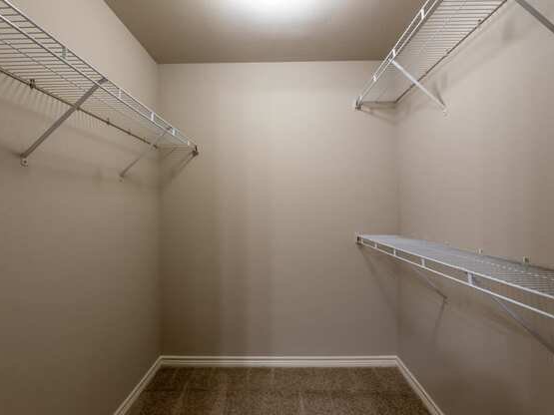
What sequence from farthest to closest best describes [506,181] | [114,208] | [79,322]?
1. [114,208]
2. [79,322]
3. [506,181]

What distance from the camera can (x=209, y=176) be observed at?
2205mm

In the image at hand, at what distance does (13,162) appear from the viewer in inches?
39.2

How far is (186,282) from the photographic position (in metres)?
2.21

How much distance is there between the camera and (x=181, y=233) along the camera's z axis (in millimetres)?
2208

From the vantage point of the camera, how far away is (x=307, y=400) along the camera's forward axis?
1815 millimetres

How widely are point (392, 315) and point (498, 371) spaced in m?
1.04

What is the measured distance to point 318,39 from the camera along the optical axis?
6.28 ft

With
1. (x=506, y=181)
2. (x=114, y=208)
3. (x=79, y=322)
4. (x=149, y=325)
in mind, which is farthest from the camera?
(x=149, y=325)

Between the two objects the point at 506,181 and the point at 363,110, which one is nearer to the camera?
the point at 506,181

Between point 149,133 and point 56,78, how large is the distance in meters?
0.82

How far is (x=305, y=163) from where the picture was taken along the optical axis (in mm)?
2196

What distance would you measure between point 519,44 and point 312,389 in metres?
2.03

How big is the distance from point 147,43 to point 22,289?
1.63m

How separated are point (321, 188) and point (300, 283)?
0.72m

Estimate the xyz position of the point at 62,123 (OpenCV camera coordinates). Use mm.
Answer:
(-832, -327, 1146)

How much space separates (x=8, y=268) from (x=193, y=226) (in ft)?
4.13

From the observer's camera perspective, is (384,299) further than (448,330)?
Yes

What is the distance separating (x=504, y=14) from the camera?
1100mm

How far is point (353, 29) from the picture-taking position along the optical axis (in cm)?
182

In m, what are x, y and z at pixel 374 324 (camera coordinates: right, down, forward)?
(0.72, 0.86, 2.20)

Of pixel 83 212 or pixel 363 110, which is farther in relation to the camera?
pixel 363 110

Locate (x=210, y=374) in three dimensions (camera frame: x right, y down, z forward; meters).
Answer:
(-0.47, 1.17, 2.08)
